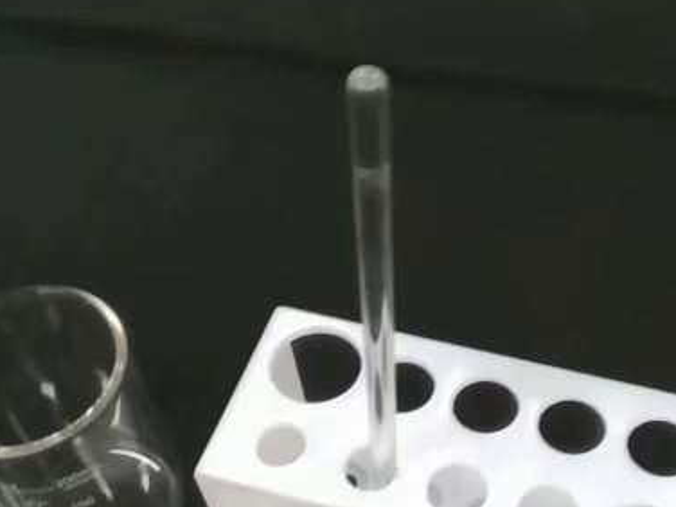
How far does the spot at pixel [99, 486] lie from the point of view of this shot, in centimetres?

approx. 38.2 centimetres

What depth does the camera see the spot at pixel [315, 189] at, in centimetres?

approx. 54.4 centimetres

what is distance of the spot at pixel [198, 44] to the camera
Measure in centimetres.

approx. 62.7 centimetres

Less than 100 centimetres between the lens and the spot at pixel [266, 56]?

yes

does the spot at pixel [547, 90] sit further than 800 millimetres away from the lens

no

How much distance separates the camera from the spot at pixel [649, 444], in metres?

approx. 0.345 metres

